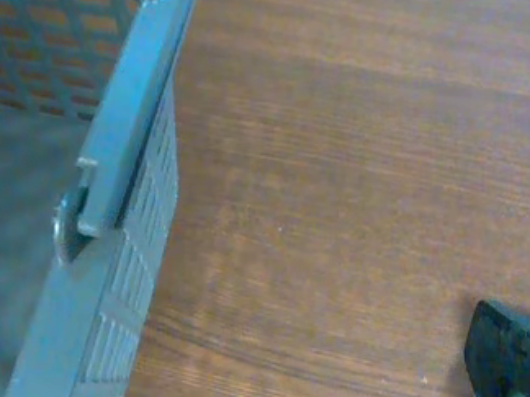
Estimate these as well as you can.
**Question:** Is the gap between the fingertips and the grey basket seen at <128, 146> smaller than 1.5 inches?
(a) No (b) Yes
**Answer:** (a) No

